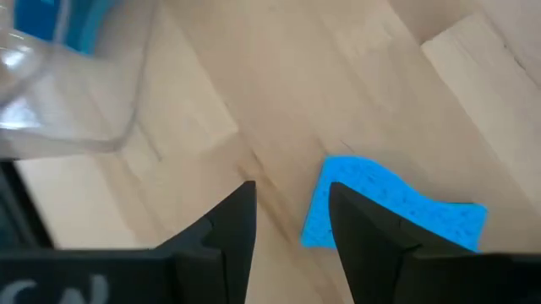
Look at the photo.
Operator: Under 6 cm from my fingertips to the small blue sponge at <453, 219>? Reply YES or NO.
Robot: NO
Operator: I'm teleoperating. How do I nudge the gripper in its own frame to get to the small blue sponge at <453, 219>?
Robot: right: 10.5 cm, then down: 4.4 cm, then forward: 4.9 cm
